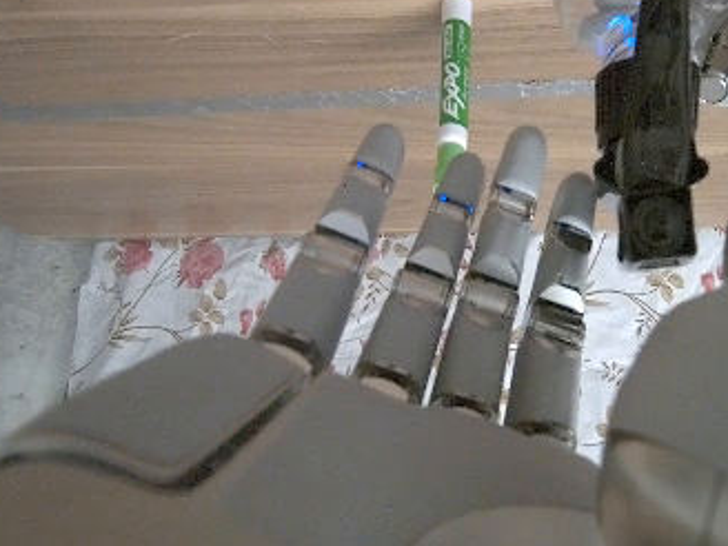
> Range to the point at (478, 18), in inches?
12.1 in
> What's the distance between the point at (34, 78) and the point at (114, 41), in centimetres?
8.9 cm
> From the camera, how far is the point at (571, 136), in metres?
0.398 m
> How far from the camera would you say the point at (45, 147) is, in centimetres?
54.5 cm
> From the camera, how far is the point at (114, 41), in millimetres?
392 mm
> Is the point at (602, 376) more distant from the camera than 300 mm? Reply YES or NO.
YES
